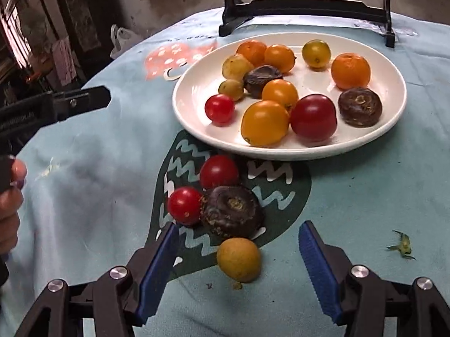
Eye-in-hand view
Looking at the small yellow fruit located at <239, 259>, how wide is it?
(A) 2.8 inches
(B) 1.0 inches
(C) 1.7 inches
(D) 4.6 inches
(B)

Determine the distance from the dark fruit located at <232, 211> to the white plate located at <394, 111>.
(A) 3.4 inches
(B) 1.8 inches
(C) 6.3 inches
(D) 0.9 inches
(C)

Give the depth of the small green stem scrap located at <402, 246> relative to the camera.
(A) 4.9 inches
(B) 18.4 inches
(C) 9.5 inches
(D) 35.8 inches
(A)

